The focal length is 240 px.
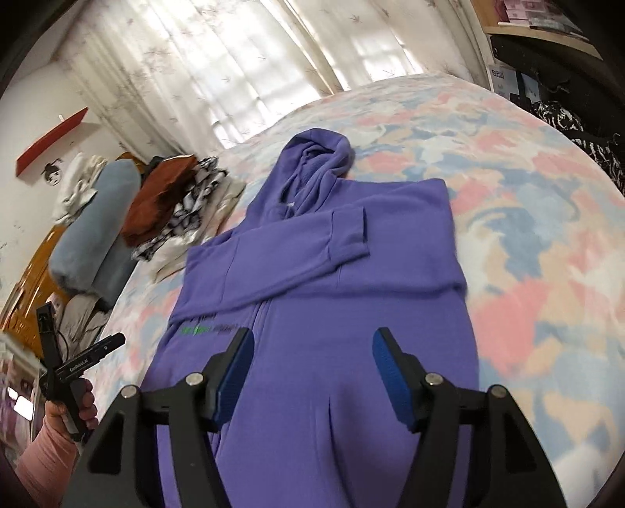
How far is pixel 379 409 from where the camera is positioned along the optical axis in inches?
6.72

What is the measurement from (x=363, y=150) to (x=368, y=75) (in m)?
0.899

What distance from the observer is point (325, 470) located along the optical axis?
148 mm

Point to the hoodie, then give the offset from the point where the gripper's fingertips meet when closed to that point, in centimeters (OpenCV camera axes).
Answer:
[332,313], offset (2.1, 1.4, 13.8)

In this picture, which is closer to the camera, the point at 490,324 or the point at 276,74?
the point at 490,324

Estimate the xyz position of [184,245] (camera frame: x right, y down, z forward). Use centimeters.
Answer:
(-30.4, -5.5, 50.7)

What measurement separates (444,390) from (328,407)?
15.5 centimetres

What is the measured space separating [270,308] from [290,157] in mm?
399

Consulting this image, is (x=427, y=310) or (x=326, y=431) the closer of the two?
(x=326, y=431)

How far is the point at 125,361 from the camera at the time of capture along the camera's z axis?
0.421 meters

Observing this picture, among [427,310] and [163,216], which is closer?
[427,310]

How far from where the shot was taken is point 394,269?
0.856 ft

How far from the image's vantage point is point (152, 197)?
0.471 meters

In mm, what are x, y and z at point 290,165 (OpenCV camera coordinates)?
(-55, -247, 537)

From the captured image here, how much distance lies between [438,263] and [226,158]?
1163 mm

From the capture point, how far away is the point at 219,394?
0.067 meters

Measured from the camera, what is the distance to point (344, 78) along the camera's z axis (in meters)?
0.974

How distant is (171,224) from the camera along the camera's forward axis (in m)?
0.487
